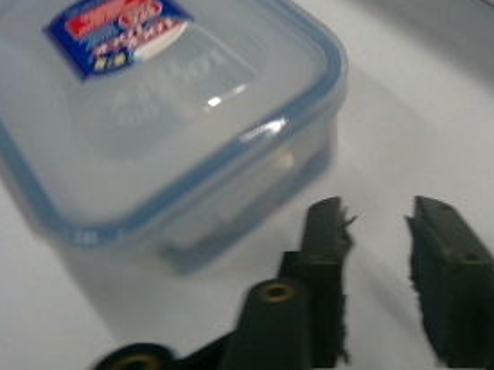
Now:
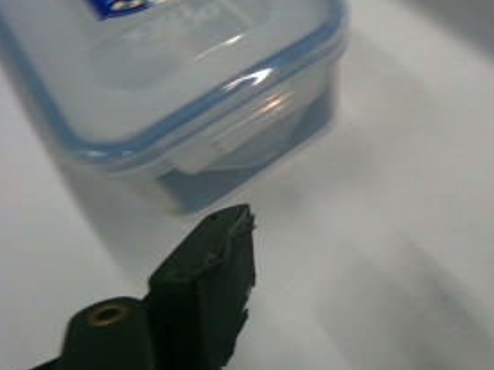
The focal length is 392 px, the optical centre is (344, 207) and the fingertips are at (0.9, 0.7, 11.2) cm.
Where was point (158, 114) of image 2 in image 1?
[151, 188]
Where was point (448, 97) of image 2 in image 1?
[446, 130]
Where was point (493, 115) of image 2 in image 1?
[493, 148]
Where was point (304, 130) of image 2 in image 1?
[304, 178]
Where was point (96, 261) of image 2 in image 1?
[91, 329]
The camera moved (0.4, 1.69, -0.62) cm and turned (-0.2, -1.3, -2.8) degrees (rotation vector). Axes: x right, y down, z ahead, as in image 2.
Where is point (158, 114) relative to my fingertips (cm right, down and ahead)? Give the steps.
Same point in image 1: (151, 188)
Lens distortion: small
Corrected for the turn = (151, 188) rotated by (0.2, 1.3, 2.8) degrees = (163, 178)
Parallax in y = 178 − 114 = 64 px
Pixels from centre = 178 − 207 = -29 px
Depth = (focal length × move down − pixels from centre × move ahead) / parallax = (392 × 1.69 − (-29) × (-0.62)) / 64 = (662.48 − 17.98) / 64 = 644.5 / 64 = 10.1 cm
Right of the camera = (x − centre x) × depth / focal length = (158 − 344) × 10.1 / 392 = -4.8 cm
Down from the camera = (y − centre y) × depth / focal length = (114 − 207) × 10.1 / 392 = -2.4 cm
From the fingertips = (right, down, depth) − fingertips = (-4.8, -2.4, 10.1) − (0.9, 0.7, 11.2) = (-5.7, -3.1, -1.1) cm
Between the fingers? no
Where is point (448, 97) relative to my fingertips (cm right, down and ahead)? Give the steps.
Same point in image 1: (446, 130)
Lens distortion: small
Corrected for the turn = (446, 130) rotated by (0.2, 1.3, 2.8) degrees = (459, 133)
Parallax in y = 133 − 97 = 36 px
Pixels from centre = 133 − 207 = -74 px
Depth = (focal length × move down − pixels from centre × move ahead) / parallax = (392 × 1.69 − (-74) × (-0.62)) / 36 = (662.48 − 45.88) / 36 = 616.6 / 36 = 17.1 cm
Right of the camera = (x − centre x) × depth / focal length = (448 − 344) × 17.1 / 392 = 4.5 cm
Down from the camera = (y − centre y) × depth / focal length = (97 − 207) × 17.1 / 392 = -4.8 cm
From the fingertips = (right, down, depth) − fingertips = (4.5, -4.8, 17.1) − (0.9, 0.7, 11.2) = (3.6, -5.5, 5.9) cm
Between the fingers? no
